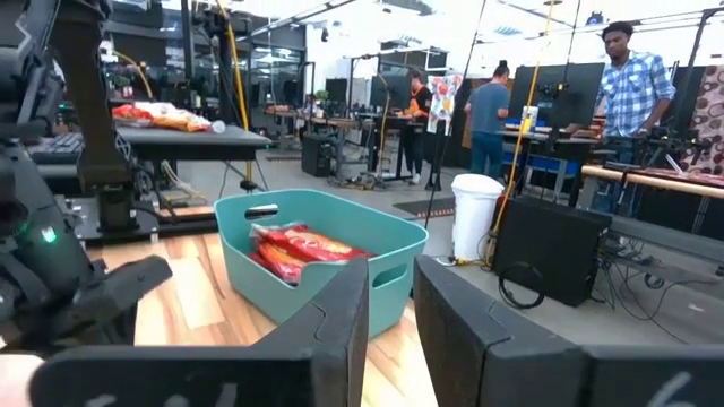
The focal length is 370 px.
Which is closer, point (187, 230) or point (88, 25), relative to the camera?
point (88, 25)

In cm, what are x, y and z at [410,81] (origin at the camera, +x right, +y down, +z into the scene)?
(64.8, -157.8, 468.2)

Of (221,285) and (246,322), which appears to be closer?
(246,322)

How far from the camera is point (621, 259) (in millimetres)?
2321

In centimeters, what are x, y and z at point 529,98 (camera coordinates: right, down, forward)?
(125.3, -78.0, 267.4)

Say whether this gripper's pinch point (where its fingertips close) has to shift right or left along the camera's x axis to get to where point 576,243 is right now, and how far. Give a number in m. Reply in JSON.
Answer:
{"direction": "right", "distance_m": 1.309}

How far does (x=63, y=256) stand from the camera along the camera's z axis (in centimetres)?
27.4

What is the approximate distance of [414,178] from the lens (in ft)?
16.80

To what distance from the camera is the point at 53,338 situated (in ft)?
0.88

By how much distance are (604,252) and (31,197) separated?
2.76m

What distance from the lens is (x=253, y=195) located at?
0.56 meters

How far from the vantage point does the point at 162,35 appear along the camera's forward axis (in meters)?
4.71

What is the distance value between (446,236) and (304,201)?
2.87 metres

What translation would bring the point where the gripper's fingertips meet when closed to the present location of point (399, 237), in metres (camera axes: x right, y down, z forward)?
(0.045, 0.027, 0.396)

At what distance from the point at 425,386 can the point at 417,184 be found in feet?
15.99

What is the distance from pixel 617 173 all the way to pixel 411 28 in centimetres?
405.3

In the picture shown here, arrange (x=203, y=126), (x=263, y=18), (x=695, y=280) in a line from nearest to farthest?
1. (x=203, y=126)
2. (x=695, y=280)
3. (x=263, y=18)

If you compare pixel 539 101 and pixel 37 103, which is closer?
pixel 37 103

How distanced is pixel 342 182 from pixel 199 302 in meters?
4.31

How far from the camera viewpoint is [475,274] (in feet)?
8.54

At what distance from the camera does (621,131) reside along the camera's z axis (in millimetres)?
2797

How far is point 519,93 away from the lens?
296.6 cm

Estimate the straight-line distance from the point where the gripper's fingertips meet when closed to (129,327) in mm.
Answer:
284

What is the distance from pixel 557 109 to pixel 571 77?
22.6 centimetres

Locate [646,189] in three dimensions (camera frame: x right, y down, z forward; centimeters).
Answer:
(197.5, -10.8, 249.0)

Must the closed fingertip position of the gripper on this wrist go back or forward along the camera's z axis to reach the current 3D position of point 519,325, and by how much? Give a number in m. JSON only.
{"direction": "back", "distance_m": 0.045}

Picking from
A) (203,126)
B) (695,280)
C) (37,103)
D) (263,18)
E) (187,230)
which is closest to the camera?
(37,103)
